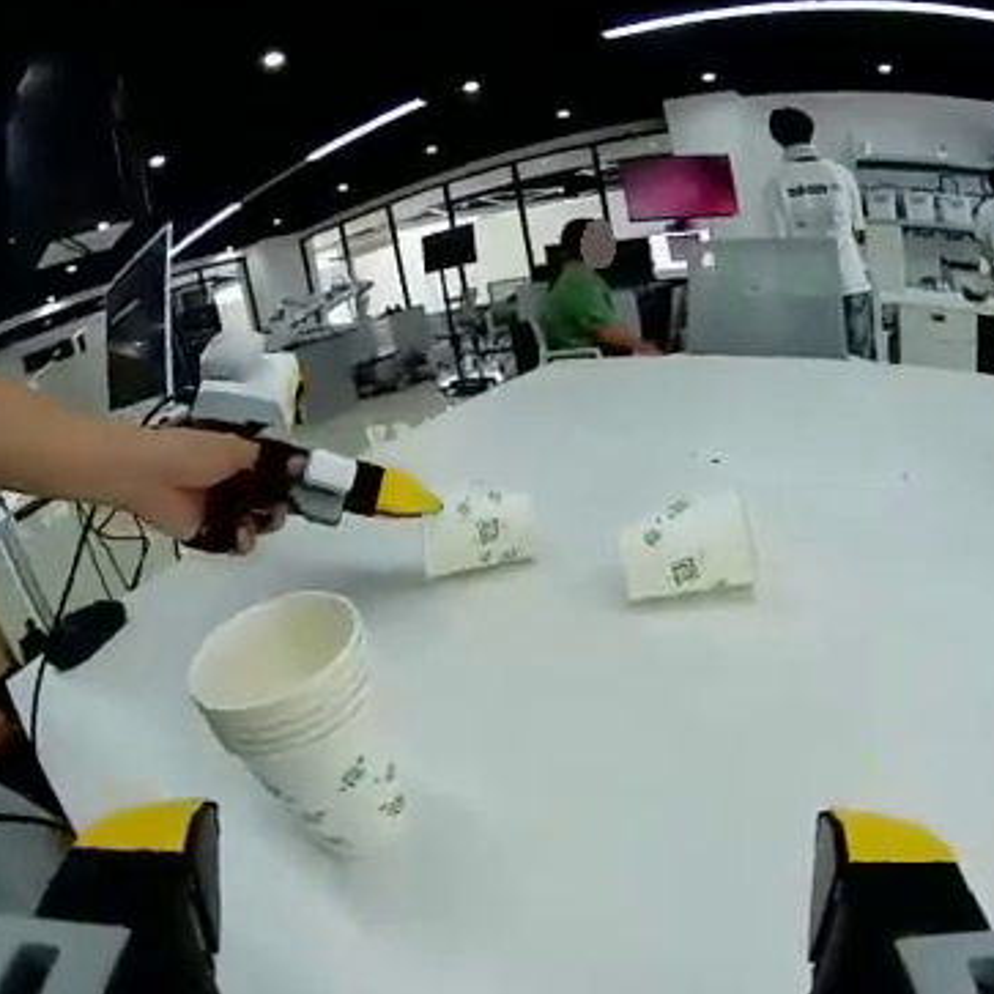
Going by the picture alone, is the red monitor located at column 664, row 187 up or down from the white paper cup located at column 688, row 546? One word.
=> up
If the robot picked up the red monitor located at column 664, row 187 and carried it to the white paper cup located at column 688, row 546, would that object end up farther from the camera or closer to it than where it started?
=> closer
Is the white paper cup located at column 688, row 546 less than 4cm in width? True or false?
=> false
